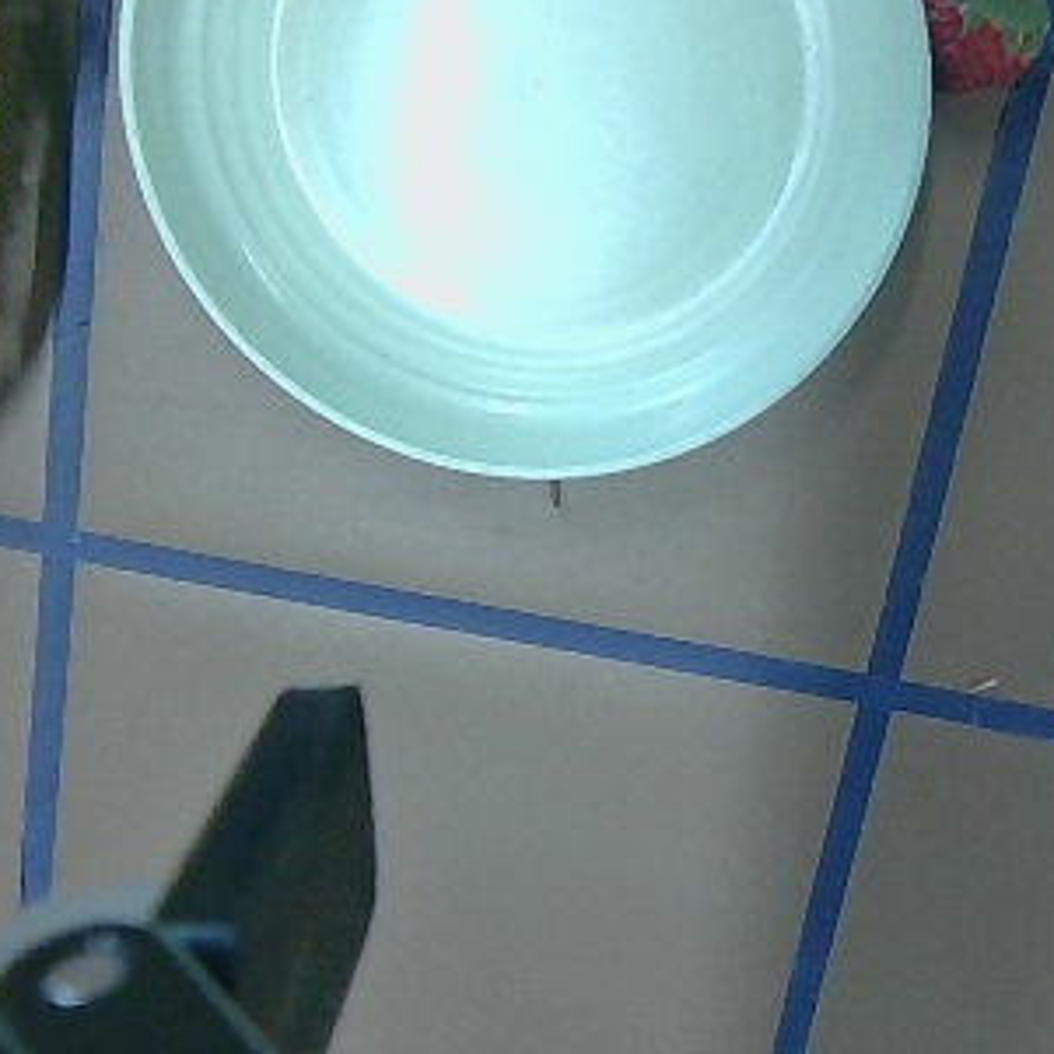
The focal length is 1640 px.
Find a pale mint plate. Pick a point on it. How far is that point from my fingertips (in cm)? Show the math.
Where the fingertips would meet: pixel (856, 718), depth ≈ 15.9 cm
Pale mint plate: pixel (527, 54), depth ≈ 41.1 cm
Ahead = object depth − fingertip depth = 41.1 − 15.9 = 25.2 cm
Right of the fingertips ≈ -6.4 cm
Down from the fingertips ≈ -10.5 cm
Distance = √(ahead² + right² + down²) = √(25.2² + (-6.4)² + (-10.5)²) = 28.0 cm
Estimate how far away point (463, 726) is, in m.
0.479
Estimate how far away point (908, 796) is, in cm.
48.1
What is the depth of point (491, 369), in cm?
43.0
